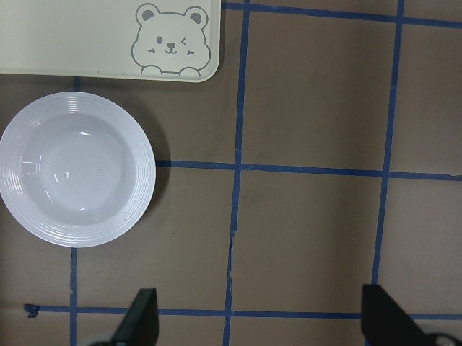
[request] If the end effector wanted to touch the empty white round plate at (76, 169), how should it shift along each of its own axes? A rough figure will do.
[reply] 246 millimeters to the left, 32 millimeters up and 342 millimeters forward from the fingertips.
